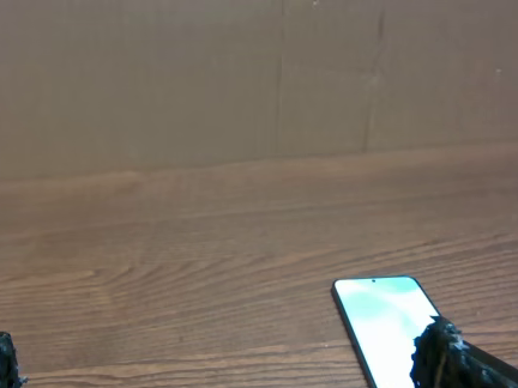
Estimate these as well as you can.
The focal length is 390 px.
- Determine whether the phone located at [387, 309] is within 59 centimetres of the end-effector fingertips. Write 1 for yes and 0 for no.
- 1
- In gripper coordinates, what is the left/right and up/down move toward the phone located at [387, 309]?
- right: 15.0 centimetres / down: 13.6 centimetres
